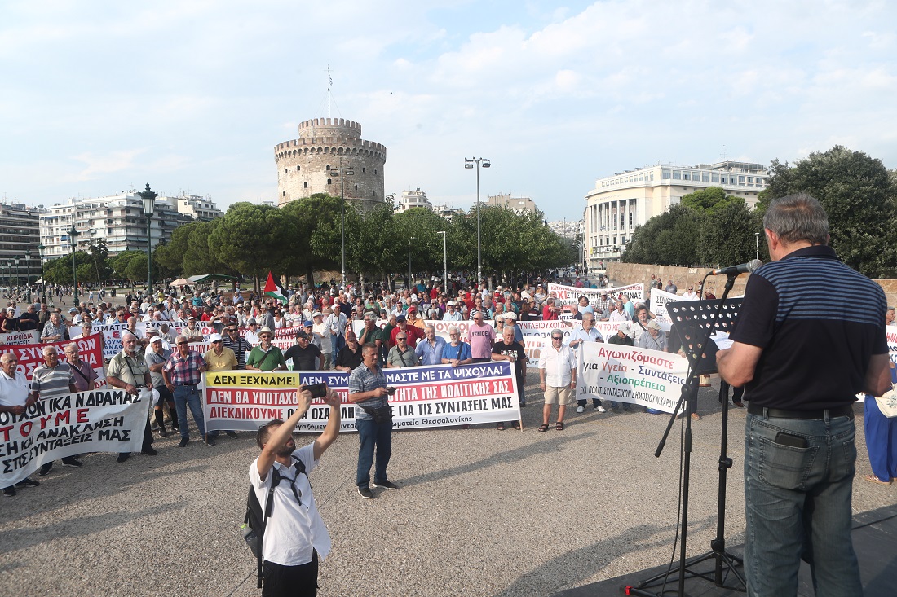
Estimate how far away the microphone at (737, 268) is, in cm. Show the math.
Edge pixels: (710, 274), (761, 260)
Actual size across the view ≈ 30.3 cm
Apparent size = √((761 - 710)² + (274 - 260)²) = 53 px
Focal length ≈ 590 px
Distance from the camera = focal length × actual size / apparent size = 590 × 30.3 / 53 = 337.3 cm
